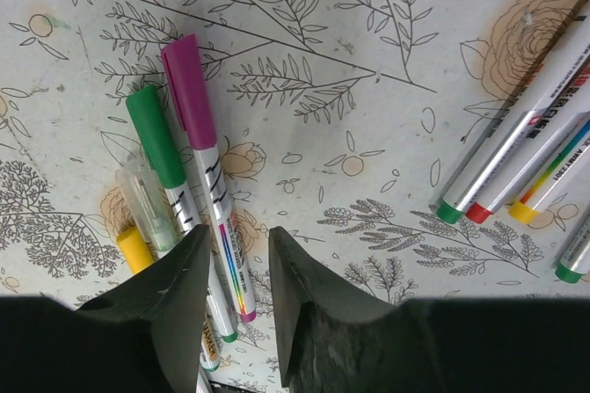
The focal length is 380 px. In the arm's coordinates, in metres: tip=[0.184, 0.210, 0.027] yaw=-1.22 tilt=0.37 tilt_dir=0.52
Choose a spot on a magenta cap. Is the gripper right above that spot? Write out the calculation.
Magenta cap: pixel (181, 58)
Spot straight below the gripper: (243, 200)
Offset right in the picture ≈ -0.020 m
Offset up in the picture ≈ 0.064 m
Picture right, in the arm's axes = (cos(yaw), sin(yaw)) = (cos(-1.22), sin(-1.22)) = (0.344, -0.939)
Picture up, in the arm's axes = (-sin(yaw), cos(yaw)) = (0.939, 0.344)
Move = offset right × picture right + offset up × picture up = -0.020 × (0.344, -0.939) + 0.064 × (0.939, 0.344) = (0.053, 0.041) m
Target = tip + move = (0.184, 0.210) + (0.053, 0.041) = (0.237, 0.251) m
Length of the move = √(0.053² + 0.041²) = 0.067 m
Lined up (within 0.02 m)? 0.067 ≥ 0.02, so no
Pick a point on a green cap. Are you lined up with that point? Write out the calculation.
Green cap: pixel (142, 102)
Spot straight below the gripper: (243, 200)
Offset right in the picture ≈ -0.037 m
Offset up in the picture ≈ 0.048 m
Picture right, in the arm's axes = (cos(yaw), sin(yaw)) = (cos(-1.22), sin(-1.22)) = (0.344, -0.939)
Picture up, in the arm's axes = (-sin(yaw), cos(yaw)) = (0.939, 0.344)
Move = offset right × picture right + offset up × picture up = -0.037 × (0.344, -0.939) + 0.048 × (0.939, 0.344) = (0.032, 0.051) m
Target = tip + move = (0.184, 0.210) + (0.032, 0.051) = (0.216, 0.261) m
Length of the move = √(0.032² + 0.051²) = 0.060 m
Lined up (within 0.02 m)? 0.060 ≥ 0.02, so no
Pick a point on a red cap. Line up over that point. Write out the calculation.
Red cap: pixel (477, 214)
Spot straight below the gripper: (243, 200)
Offset right in the picture ≈ 0.097 m
Offset up in the picture ≈ 0.001 m
Picture right, in the arm's axes = (cos(yaw), sin(yaw)) = (cos(-1.22), sin(-1.22)) = (0.344, -0.939)
Picture up, in the arm's axes = (-sin(yaw), cos(yaw)) = (0.939, 0.344)
Move = offset right × picture right + offset up × picture up = 0.097 × (0.344, -0.939) + 0.001 × (0.939, 0.344) = (0.034, -0.091) m
Target = tip + move = (0.184, 0.210) + (0.034, -0.091) = (0.218, 0.119) m
Length of the move = √(0.034² + (-0.091)²) = 0.097 m
Lined up before moving (within 0.02 m)? 0.097 ≥ 0.02, so no
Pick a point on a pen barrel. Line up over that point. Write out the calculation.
Pen barrel: pixel (207, 156)
Spot straight below the gripper: (243, 200)
Offset right in the picture ≈ -0.014 m
Offset up in the picture ≈ 0.025 m
Picture right, in the arm's axes = (cos(yaw), sin(yaw)) = (cos(-1.22), sin(-1.22)) = (0.344, -0.939)
Picture up, in the arm's axes = (-sin(yaw), cos(yaw)) = (0.939, 0.344)
Move = offset right × picture right + offset up × picture up = -0.014 × (0.344, -0.939) + 0.025 × (0.939, 0.344) = (0.019, 0.022) m
Target = tip + move = (0.184, 0.210) + (0.019, 0.022) = (0.203, 0.232) m
Length of the move = √(0.019² + 0.022²) = 0.029 m
Lined up before moving (within 0.02 m)? 0.029 ≥ 0.02, so no
